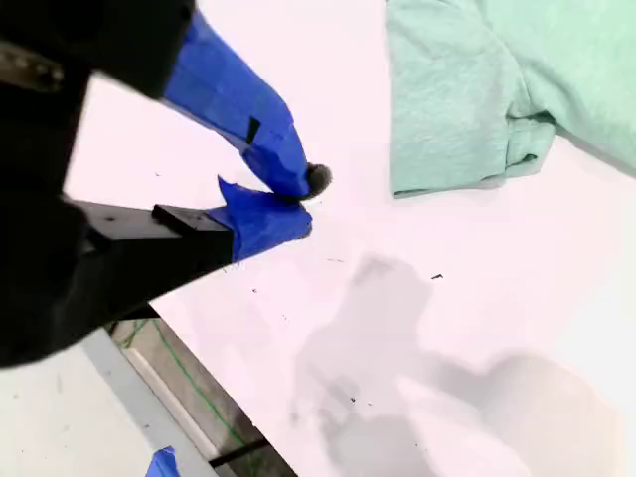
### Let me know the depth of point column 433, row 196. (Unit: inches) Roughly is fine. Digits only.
7

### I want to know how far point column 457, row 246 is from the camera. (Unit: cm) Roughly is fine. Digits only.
17

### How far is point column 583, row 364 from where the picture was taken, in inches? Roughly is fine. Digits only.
6

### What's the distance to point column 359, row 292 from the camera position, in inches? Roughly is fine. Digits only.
8

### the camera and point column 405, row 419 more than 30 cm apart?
nope

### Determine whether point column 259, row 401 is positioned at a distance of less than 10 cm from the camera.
nope

